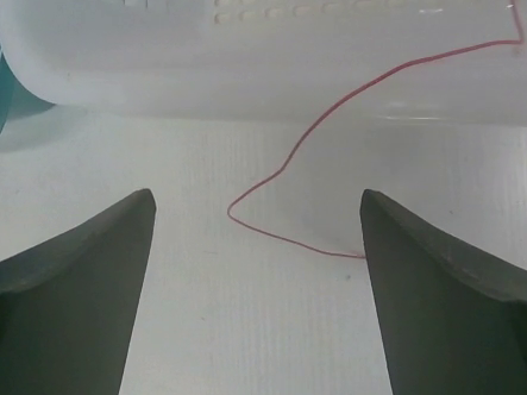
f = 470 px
(1) Tell me whether the white basket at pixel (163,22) sits left of the fingers. Write 1 for yes and 0 for no.
Solution: 1
(2) How far forward is the white basket, measured from the fingertips along where the gripper points? Use a full sentence.
Solution: The fingertips would draw level with the white basket after a forward move of 13.9 cm.
